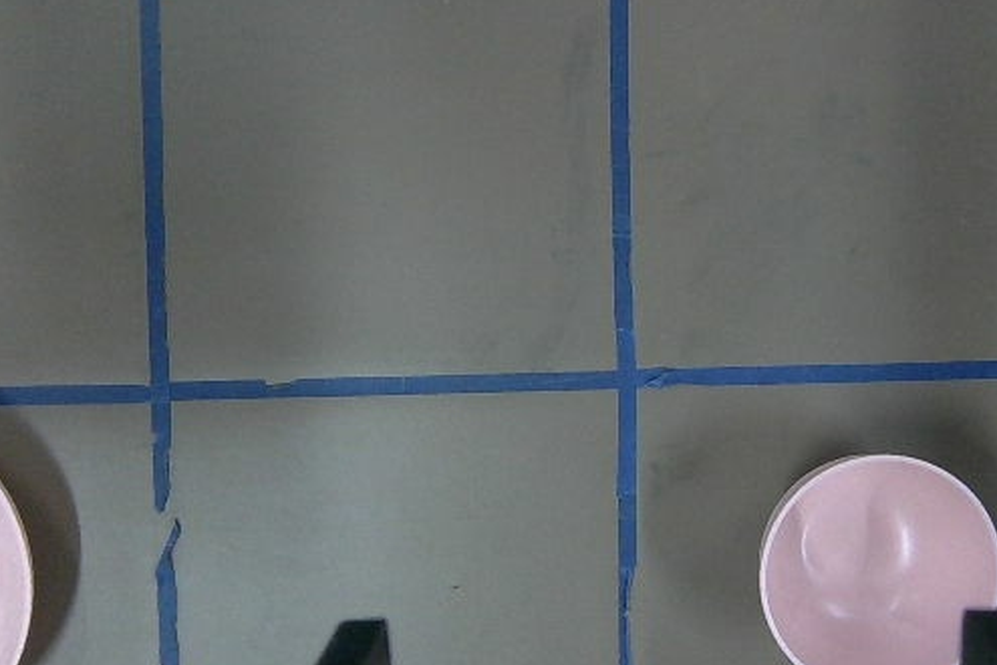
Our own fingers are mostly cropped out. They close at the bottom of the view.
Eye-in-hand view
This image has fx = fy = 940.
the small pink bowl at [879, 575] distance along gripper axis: 0.331 meters
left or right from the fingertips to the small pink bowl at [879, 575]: right
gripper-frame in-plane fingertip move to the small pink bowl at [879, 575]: right by 0.135 meters, down by 0.125 meters
